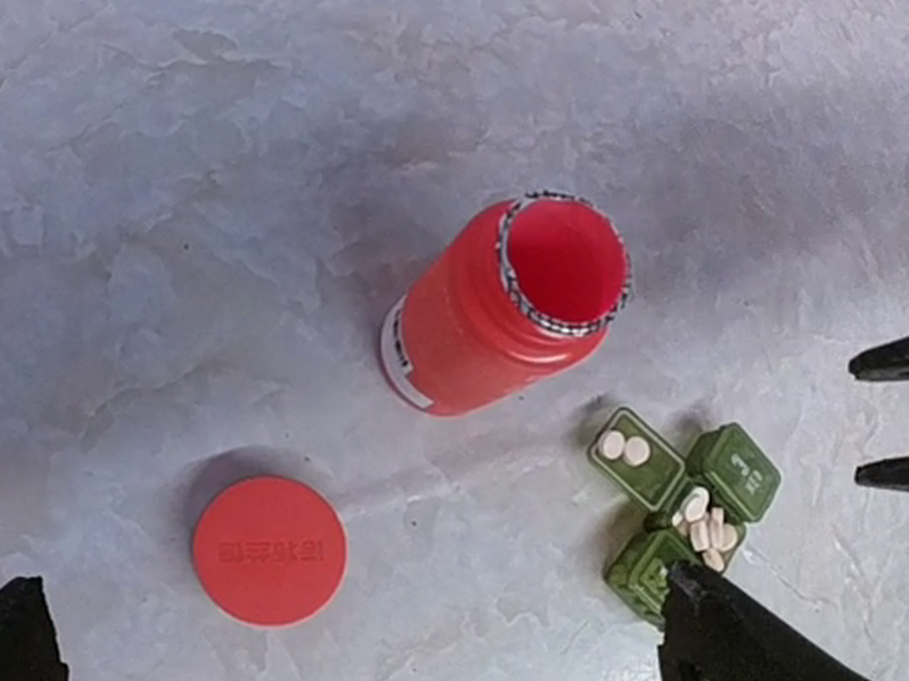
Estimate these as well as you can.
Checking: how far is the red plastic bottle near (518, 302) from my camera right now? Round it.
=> It's 7 in away.
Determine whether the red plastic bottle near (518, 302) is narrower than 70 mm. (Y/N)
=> Y
